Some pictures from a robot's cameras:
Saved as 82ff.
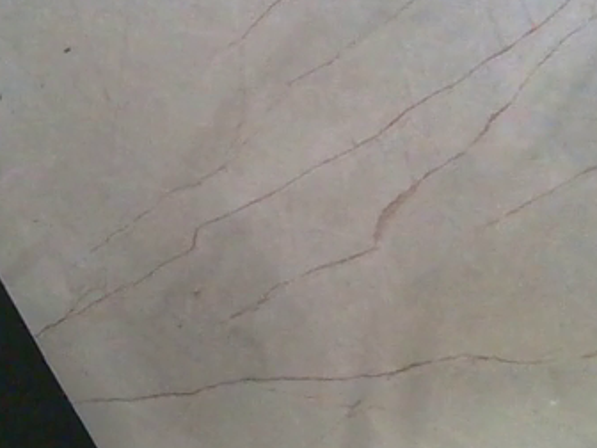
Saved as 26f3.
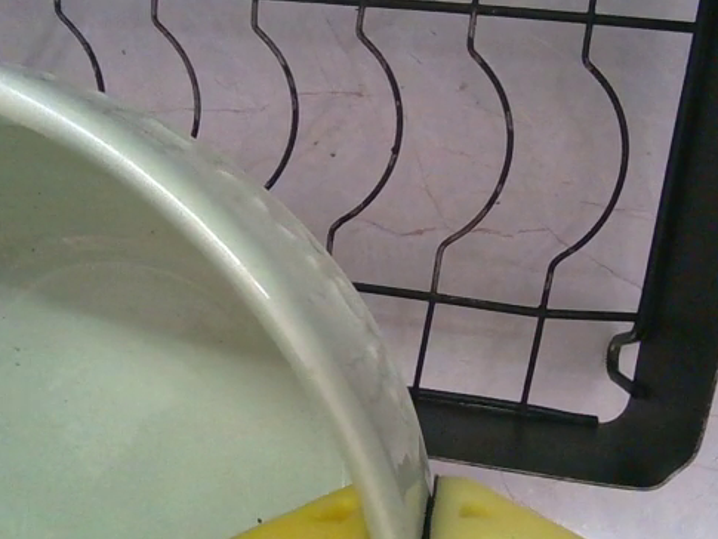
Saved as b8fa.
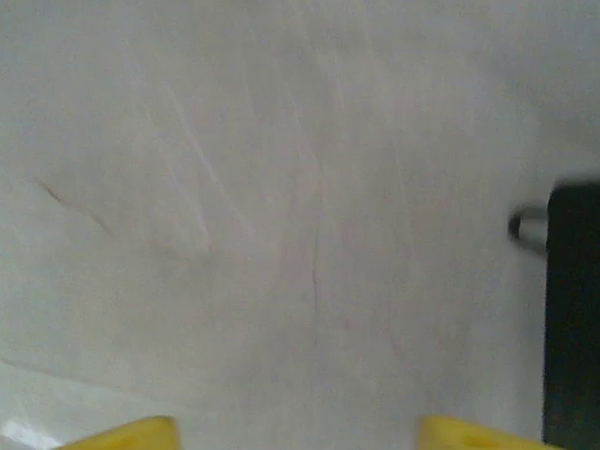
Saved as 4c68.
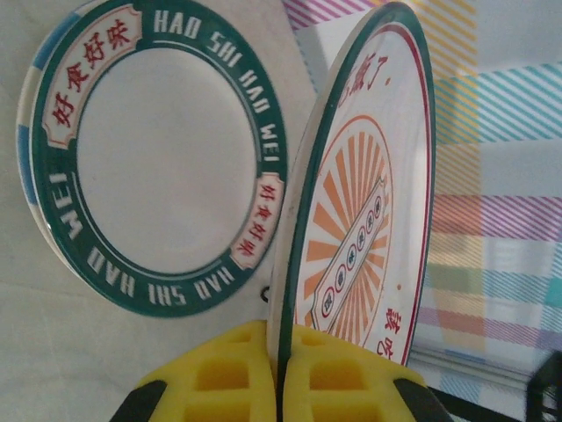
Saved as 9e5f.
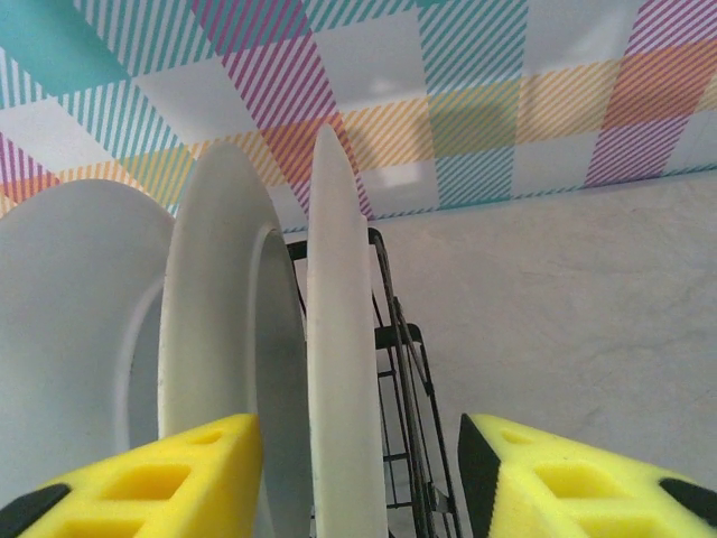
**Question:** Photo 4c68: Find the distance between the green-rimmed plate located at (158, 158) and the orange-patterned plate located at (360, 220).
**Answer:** approx. 134 mm

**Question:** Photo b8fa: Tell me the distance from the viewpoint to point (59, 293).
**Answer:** approx. 158 mm

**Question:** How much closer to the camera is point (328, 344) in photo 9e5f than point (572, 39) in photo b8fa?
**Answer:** 138 mm

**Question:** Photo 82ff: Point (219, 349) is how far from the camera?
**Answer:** approx. 131 mm

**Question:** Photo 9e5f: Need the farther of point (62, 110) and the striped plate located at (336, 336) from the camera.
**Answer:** point (62, 110)

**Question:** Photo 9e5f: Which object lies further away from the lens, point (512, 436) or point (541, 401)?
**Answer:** point (541, 401)

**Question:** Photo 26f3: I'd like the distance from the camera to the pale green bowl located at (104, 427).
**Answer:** approx. 145 mm

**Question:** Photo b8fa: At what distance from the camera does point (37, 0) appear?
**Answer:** approx. 151 mm

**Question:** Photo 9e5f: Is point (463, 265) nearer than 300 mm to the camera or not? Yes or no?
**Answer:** no

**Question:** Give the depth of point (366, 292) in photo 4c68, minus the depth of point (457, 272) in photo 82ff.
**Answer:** 69 mm

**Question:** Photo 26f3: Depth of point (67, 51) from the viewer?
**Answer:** approx. 232 mm

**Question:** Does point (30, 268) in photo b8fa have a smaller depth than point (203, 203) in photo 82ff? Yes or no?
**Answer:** no

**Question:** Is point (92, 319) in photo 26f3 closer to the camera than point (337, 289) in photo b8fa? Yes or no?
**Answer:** yes

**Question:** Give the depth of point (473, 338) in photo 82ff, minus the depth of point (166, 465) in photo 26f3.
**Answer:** -30 mm

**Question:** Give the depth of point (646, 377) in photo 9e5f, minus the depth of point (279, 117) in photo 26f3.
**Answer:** 197 mm

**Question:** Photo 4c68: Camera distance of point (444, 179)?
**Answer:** approx. 457 mm

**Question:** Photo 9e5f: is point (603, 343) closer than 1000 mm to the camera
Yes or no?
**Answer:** yes

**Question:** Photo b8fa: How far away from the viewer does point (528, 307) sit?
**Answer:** approx. 225 mm

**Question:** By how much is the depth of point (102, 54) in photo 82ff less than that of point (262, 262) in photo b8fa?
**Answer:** 47 mm

